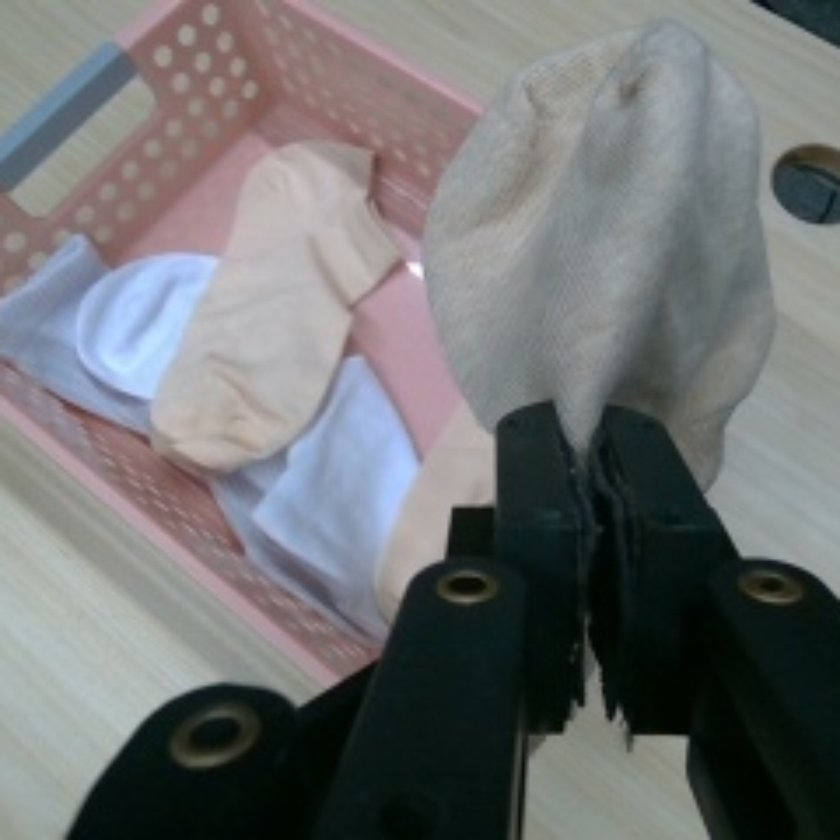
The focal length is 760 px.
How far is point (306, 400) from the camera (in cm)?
32.8
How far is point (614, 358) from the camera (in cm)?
11.1
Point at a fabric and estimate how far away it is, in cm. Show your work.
Pixel: (138, 302)
Opposite edges: (103, 379), (162, 256)
Size in pixels = sqrt((162 - 103)^2 + (379 - 256)^2) = 136 px
Actual size: about 6.7 cm
Depth = focal length * actual size / size in pixels = 760 * 6.7 / 136 = 37.4 cm
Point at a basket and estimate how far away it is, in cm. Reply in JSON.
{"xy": [264, 78], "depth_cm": 39.1}
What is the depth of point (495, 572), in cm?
7.5
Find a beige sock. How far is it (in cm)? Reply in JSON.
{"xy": [313, 253], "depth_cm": 37.2}
